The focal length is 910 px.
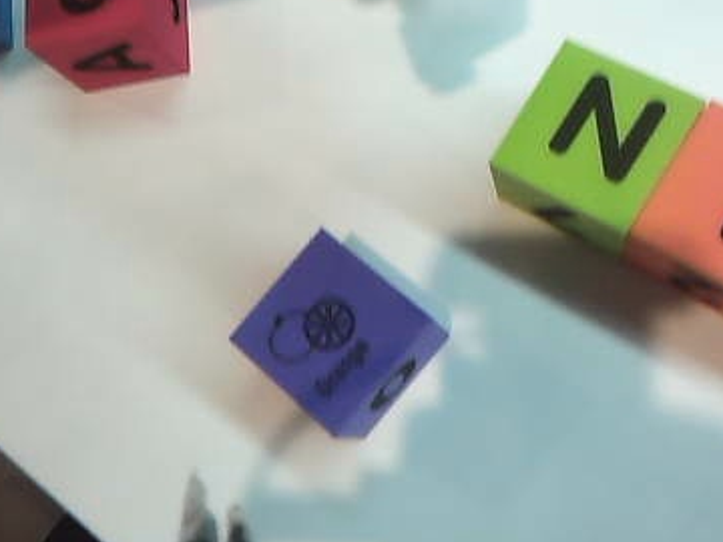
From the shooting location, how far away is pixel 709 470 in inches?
13.22

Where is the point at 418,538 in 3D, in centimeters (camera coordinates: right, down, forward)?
(2.1, 9.9, 35.2)

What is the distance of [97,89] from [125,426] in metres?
0.152

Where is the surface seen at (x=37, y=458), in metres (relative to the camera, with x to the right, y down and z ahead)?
(-0.138, 0.080, 0.391)

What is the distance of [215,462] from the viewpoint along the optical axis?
373 mm

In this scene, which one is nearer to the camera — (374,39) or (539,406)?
(539,406)

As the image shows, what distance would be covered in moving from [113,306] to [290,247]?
0.083m

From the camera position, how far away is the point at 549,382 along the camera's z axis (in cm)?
35.2

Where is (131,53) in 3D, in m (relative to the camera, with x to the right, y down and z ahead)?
(-0.098, -0.093, 0.379)

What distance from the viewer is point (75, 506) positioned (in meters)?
0.383

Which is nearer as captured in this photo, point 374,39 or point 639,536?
point 639,536

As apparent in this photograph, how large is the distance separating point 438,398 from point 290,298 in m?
0.076

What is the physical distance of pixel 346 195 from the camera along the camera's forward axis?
0.380m

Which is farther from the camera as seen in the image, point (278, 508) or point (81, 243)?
point (81, 243)

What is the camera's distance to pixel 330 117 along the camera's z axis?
1.271ft

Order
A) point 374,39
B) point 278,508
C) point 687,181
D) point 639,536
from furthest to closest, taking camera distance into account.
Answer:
point 374,39, point 278,508, point 639,536, point 687,181

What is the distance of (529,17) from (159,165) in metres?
0.172

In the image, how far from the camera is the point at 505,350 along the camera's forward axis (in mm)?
357

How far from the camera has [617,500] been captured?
13.40 inches

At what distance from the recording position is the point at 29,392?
397mm

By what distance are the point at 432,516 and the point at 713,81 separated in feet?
0.648

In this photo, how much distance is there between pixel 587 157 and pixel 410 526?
152mm

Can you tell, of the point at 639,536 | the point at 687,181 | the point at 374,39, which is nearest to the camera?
the point at 687,181
